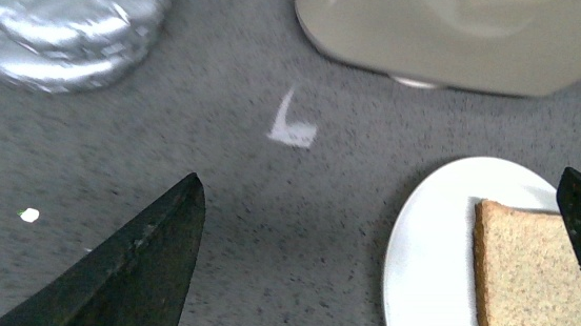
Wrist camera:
### Where should a highlight box go to cover the bread at (537, 307), left or right?
Right.

### Would it be wrong to say the gripper is to the right of the bread at (537, 307) in the wrist camera image?
Yes.

